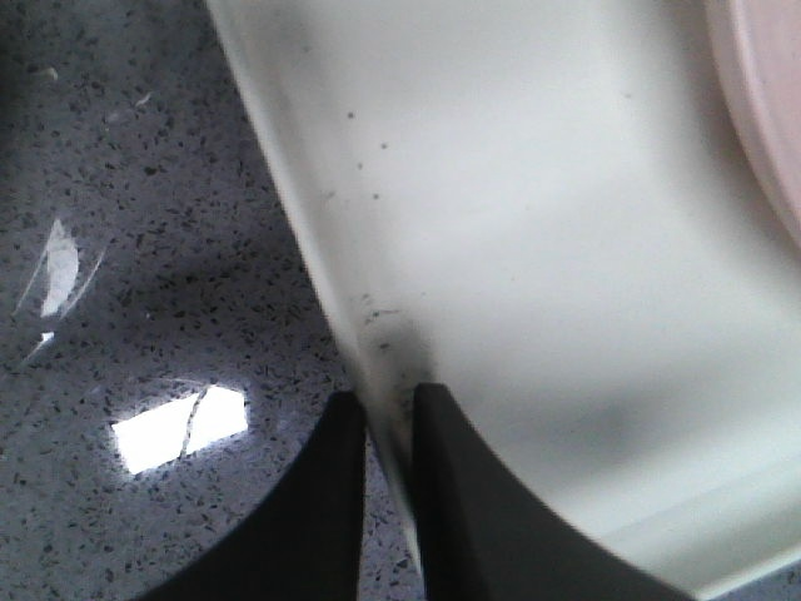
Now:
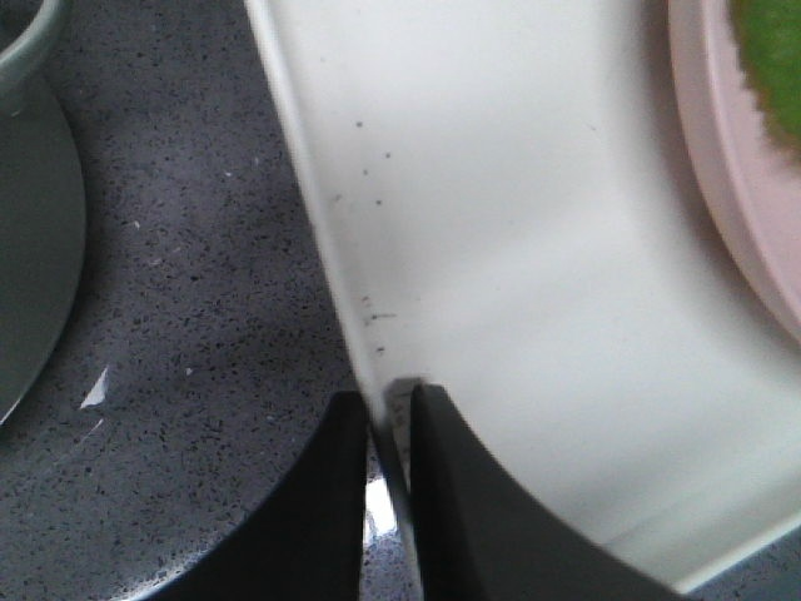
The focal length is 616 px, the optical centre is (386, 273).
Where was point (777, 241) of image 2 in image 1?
out of view
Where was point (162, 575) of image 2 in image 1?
[113, 591]
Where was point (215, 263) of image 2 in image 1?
[184, 148]
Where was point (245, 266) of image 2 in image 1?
[232, 155]
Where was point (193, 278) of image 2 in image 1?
[148, 170]
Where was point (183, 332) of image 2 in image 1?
[134, 256]
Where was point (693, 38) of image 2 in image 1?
out of view
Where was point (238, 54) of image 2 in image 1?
out of view
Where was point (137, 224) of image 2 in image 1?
[53, 74]
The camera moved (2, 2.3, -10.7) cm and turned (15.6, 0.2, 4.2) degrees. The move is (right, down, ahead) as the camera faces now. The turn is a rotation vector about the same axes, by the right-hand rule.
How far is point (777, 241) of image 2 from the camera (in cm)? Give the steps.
Match in image 1: out of view, so can't triangulate
Depth ≈ 14.0 cm
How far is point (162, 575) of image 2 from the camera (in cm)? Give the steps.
Match in image 1: (113, 591)
Lens distortion: small
Without the rotation = (113, 591) rotated by (-15.6, -0.2, -4.2) degrees = (87, 872)
Disparity in y = 872 − 575 = 297 px
Pixels from centre = 872 − 273 = 599 px
Depth = (focal length × move down − pixels from centre × move ahead) / disparity = (616 × 2.3 − 599 × (-10.7)) / 297 = (1416.8 − (-6409.3)) / 297 = 7826.1 / 297 = 26.4 cm
